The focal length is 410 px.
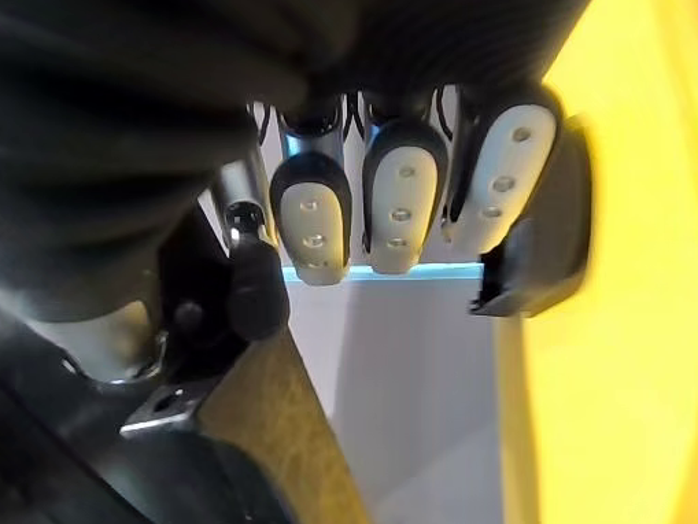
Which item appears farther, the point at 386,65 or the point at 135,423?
the point at 135,423

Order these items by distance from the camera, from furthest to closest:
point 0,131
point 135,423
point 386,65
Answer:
point 135,423 → point 386,65 → point 0,131

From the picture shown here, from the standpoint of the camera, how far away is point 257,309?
0.103 metres

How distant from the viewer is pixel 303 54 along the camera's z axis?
0.060m

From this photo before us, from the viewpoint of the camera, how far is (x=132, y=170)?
2.36 inches

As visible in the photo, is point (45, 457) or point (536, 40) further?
point (45, 457)

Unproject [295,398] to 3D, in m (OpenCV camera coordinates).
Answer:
(-0.017, 0.042, 0.123)

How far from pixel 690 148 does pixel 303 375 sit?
22.7 centimetres

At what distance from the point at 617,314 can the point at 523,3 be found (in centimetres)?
25.6

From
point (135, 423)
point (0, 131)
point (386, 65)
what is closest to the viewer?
point (0, 131)

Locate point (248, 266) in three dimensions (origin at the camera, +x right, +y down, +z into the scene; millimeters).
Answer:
(-25, 1, 102)

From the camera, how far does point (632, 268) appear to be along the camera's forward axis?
0.246 meters

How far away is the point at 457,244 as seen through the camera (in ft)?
0.370

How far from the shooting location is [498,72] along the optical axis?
71 mm

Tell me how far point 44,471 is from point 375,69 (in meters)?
0.140

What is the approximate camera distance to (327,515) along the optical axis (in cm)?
12.3

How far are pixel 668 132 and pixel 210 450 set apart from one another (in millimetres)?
271

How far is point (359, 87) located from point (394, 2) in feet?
0.051

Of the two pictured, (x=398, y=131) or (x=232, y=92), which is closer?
(x=232, y=92)

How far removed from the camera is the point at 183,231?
0.329ft

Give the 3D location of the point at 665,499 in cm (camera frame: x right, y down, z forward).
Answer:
(16.8, 12.6, 20.5)

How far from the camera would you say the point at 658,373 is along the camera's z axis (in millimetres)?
218

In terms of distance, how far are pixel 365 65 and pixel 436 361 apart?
86.5cm
